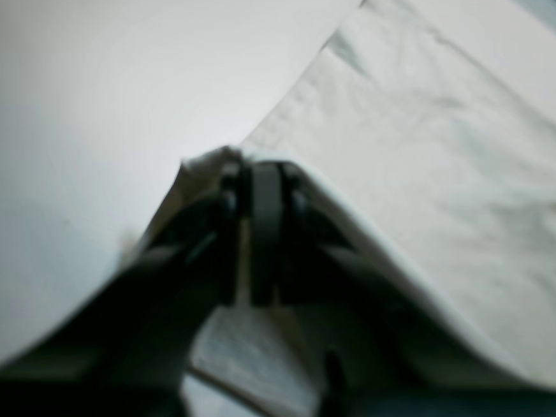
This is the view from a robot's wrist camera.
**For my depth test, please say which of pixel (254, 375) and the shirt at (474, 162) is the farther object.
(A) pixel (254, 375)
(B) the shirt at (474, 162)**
B

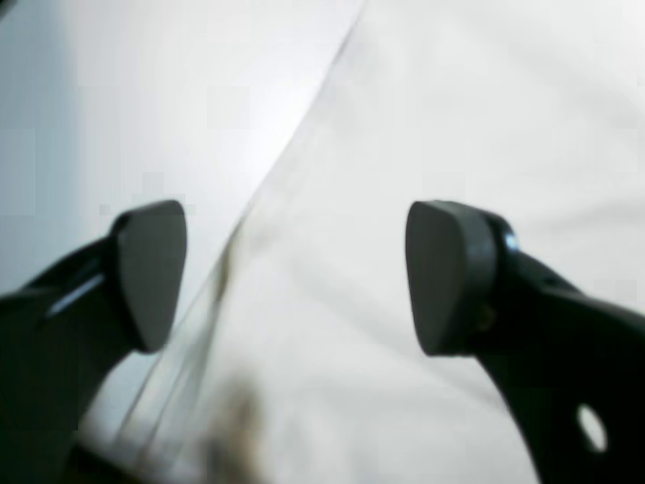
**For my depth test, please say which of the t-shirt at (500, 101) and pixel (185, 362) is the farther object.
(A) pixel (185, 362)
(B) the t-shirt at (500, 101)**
B

